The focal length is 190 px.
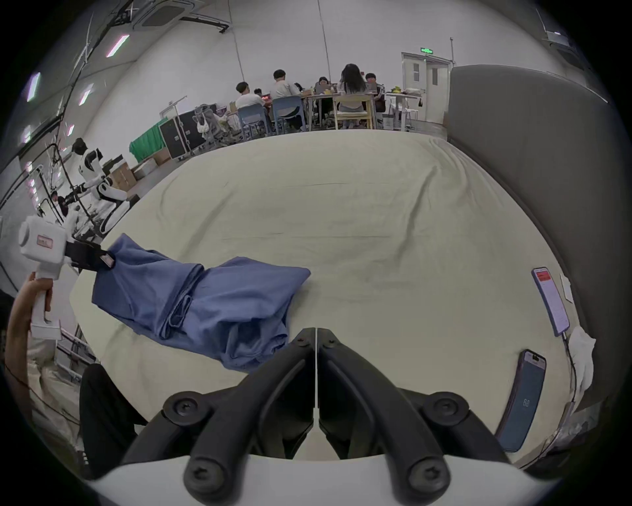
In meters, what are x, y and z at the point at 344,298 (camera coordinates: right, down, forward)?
(0.042, 0.067, 0.272)

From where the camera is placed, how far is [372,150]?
0.699 meters

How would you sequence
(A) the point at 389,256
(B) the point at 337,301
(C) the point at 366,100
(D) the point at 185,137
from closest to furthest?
1. (B) the point at 337,301
2. (A) the point at 389,256
3. (C) the point at 366,100
4. (D) the point at 185,137

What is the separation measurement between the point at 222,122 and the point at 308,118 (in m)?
1.852

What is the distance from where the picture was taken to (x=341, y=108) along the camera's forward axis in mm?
2241

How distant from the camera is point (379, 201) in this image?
0.430 m

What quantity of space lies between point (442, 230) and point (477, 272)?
4.68 inches

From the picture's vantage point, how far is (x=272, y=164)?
0.692 m

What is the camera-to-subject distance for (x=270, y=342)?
0.754 feet

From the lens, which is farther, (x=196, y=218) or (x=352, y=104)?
(x=352, y=104)

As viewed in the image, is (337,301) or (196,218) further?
(196,218)

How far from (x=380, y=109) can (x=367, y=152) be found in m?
3.527

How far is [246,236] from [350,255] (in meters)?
0.230

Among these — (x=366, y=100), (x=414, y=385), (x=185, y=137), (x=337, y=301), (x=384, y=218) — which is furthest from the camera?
(x=185, y=137)

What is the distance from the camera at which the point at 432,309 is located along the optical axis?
236mm

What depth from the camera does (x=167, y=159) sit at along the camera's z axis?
17.118 feet

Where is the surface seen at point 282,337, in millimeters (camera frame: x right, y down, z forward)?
(-45, 114, 238)

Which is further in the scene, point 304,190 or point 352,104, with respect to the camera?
point 352,104

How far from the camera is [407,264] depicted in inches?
11.72

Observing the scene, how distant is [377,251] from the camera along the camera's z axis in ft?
1.062

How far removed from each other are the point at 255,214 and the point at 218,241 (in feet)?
0.384

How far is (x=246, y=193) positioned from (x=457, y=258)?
0.578 m

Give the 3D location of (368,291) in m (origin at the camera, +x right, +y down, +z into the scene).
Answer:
(0.080, 0.057, 0.274)
